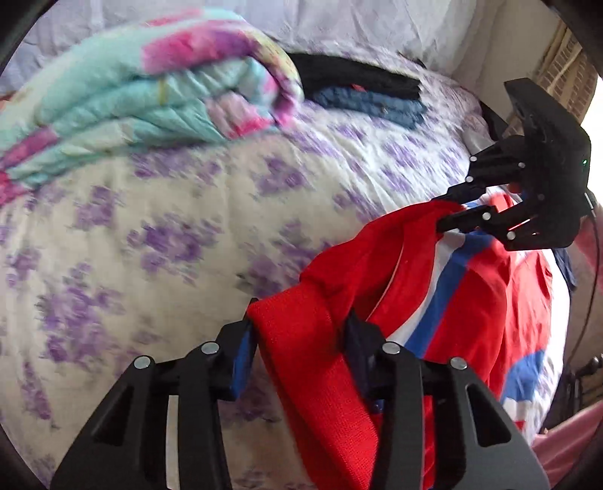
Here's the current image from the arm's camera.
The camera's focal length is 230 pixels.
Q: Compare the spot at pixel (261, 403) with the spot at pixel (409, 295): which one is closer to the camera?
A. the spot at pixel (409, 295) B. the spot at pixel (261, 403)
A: B
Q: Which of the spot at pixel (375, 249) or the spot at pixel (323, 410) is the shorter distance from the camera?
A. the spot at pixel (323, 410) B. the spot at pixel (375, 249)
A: A
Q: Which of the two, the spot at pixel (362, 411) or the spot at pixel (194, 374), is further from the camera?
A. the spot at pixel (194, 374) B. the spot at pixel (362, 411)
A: B
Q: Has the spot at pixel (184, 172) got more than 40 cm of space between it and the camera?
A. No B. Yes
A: A
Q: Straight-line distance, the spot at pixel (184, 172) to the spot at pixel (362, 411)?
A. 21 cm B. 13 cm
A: A
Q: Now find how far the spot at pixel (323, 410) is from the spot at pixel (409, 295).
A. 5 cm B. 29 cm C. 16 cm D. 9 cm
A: D
